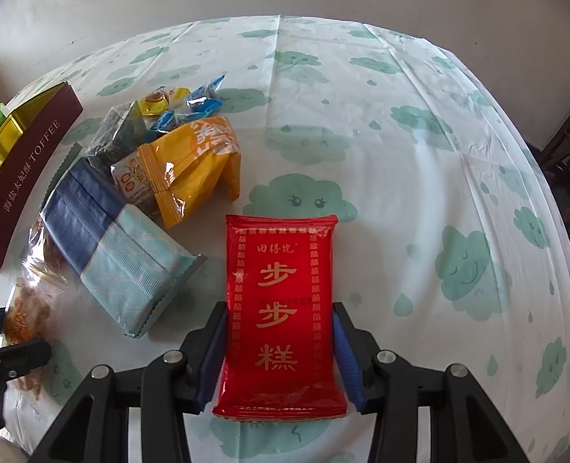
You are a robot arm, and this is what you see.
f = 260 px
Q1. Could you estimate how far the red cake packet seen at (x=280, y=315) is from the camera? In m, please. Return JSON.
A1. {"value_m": 0.11}

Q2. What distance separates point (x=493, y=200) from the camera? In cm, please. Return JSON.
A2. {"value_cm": 17}

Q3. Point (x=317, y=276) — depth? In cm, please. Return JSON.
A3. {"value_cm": 12}

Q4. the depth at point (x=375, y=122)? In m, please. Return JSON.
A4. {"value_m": 0.20}

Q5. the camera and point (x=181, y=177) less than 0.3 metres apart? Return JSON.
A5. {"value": true}

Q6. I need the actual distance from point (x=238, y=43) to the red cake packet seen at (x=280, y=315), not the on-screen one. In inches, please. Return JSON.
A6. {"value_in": 14}

